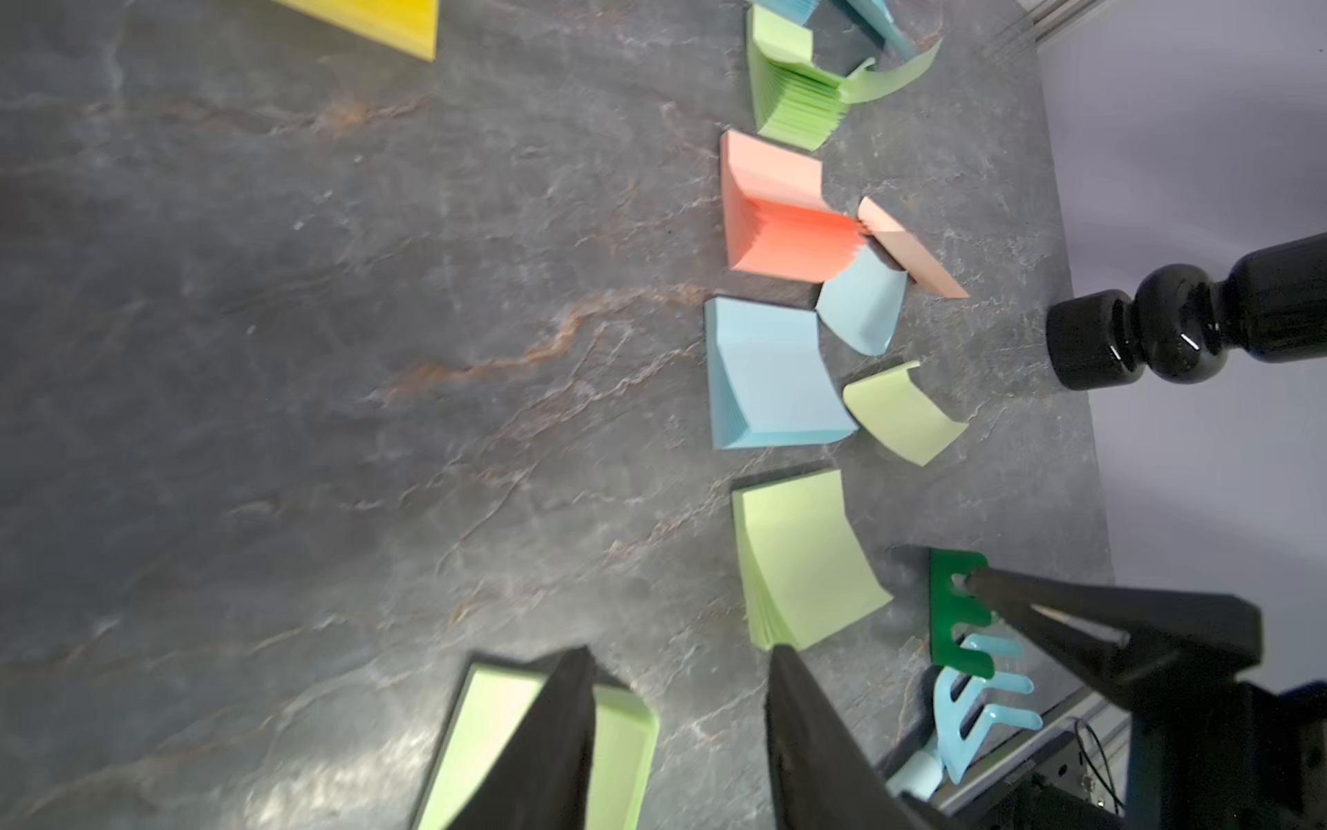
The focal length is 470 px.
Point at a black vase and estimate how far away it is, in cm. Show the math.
Pixel: (1191, 318)
Opposite edges: (1182, 264), (1205, 378)
Apparent span = √((1205 − 1182)² + (378 − 264)²) = 116 px
Physical span ≈ 9.5 cm
Distance = focal length × physical span ÷ apparent span = 470 × 9.5 ÷ 116 = 38.5 cm
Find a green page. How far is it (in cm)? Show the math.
Pixel: (891, 407)
Opposite edges: (875, 374), (936, 454)
Apparent span = √((936 − 875)² + (454 − 374)²) = 101 px
Physical span ≈ 6.4 cm
Distance = focal length × physical span ÷ apparent span = 470 × 6.4 ÷ 101 = 29.8 cm
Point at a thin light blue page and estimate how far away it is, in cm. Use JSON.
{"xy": [859, 303], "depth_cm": 32.1}
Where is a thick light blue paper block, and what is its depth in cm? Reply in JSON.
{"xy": [776, 404], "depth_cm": 23.9}
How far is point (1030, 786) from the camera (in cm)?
33.7
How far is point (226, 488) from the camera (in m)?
0.151
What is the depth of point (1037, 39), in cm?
58.5
